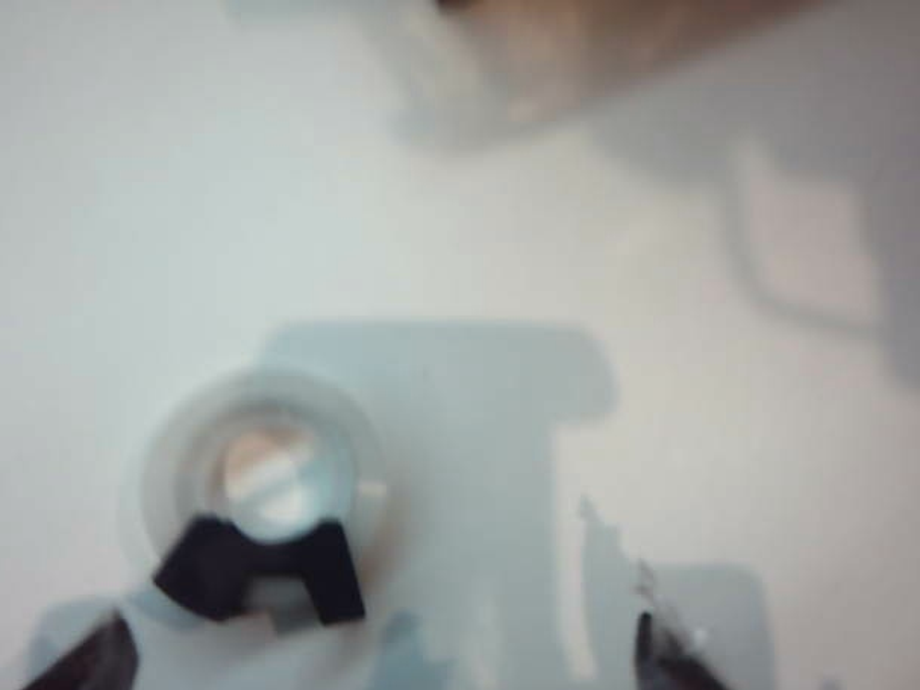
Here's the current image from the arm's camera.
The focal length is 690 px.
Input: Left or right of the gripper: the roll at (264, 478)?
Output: Left
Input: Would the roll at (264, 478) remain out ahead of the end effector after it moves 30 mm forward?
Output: Yes
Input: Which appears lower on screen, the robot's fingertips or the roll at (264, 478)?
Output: The robot's fingertips
